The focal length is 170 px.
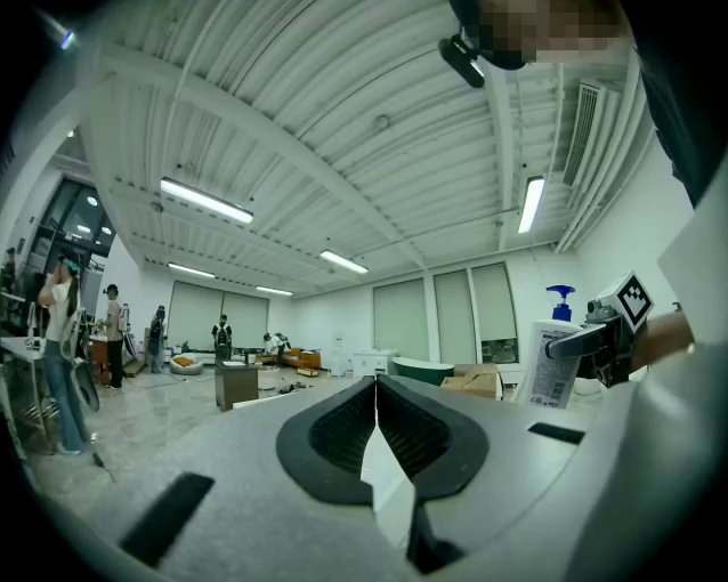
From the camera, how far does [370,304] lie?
190.11 inches

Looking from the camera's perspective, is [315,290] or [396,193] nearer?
[396,193]

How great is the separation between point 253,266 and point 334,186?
11.720 feet

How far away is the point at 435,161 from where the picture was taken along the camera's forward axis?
4.912 feet

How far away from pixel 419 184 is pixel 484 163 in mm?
795

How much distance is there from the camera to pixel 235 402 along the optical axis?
168.8cm

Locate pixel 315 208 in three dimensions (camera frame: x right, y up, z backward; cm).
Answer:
(-68.4, 116.1, -224.8)

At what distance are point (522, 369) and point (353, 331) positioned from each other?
4267 mm

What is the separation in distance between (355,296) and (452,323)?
2.81 m

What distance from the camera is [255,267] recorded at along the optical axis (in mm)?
4183

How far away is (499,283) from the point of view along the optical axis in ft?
10.20

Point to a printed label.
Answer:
(548, 371)

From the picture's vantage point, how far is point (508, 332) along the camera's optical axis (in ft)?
9.40

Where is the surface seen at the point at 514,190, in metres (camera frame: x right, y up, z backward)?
(1.965, 1.345, -1.631)

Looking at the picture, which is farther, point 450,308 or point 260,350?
point 260,350

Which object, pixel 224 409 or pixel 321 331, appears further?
pixel 321 331

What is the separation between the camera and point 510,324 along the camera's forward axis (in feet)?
9.39

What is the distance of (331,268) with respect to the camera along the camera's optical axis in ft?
13.14
